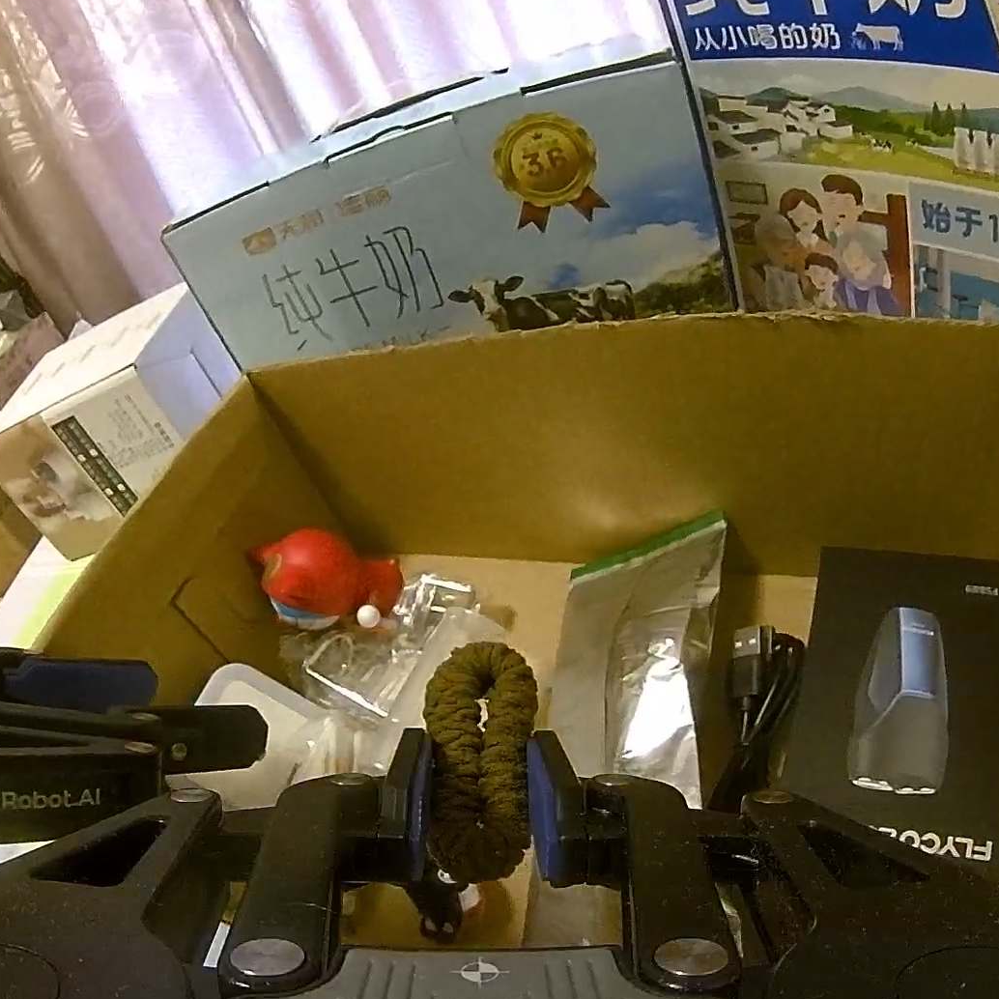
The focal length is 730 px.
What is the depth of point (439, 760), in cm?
13.4
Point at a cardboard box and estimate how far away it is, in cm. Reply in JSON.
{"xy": [526, 197], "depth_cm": 30.2}
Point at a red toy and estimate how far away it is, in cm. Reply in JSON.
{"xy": [316, 581], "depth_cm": 30.5}
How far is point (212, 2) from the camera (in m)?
0.914
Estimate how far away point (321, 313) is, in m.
0.358
